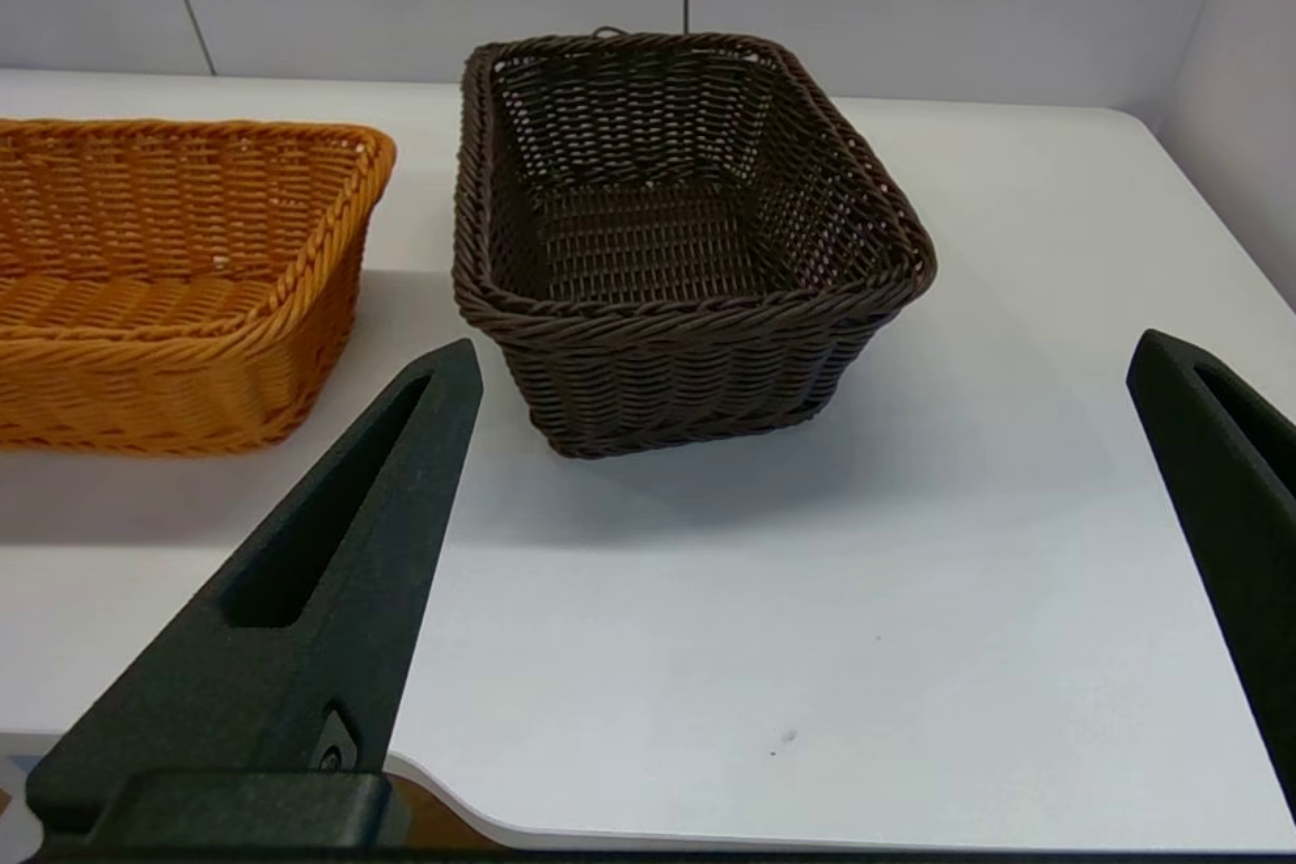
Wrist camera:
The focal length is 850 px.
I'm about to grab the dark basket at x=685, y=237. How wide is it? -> 198 millimeters
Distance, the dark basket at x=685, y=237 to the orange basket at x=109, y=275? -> 330 millimeters
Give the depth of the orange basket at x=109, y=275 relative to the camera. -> 475 millimeters
